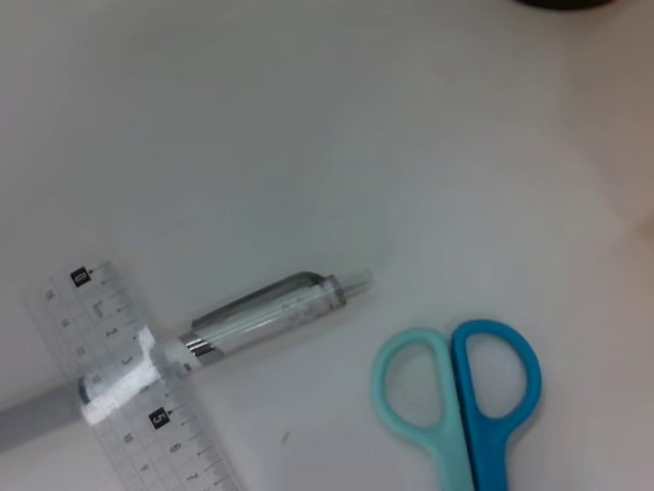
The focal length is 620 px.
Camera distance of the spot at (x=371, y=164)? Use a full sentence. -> The spot at (x=371, y=164) sits 21.7 centimetres from the camera.
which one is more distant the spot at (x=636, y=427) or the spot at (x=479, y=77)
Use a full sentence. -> When the spot at (x=636, y=427) and the spot at (x=479, y=77) are compared by camera distance, the farther is the spot at (x=479, y=77).
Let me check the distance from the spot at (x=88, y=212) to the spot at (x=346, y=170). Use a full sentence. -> Measured in 3D, the distance from the spot at (x=88, y=212) to the spot at (x=346, y=170) is 9.0 centimetres.
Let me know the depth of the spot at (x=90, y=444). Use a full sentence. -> The distance from the camera to the spot at (x=90, y=444) is 19.2 centimetres.
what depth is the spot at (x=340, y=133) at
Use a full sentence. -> From the lens, the spot at (x=340, y=133) is about 22.0 centimetres away.
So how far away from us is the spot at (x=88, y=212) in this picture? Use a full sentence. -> Measured from the camera, the spot at (x=88, y=212) is 21.2 centimetres away.
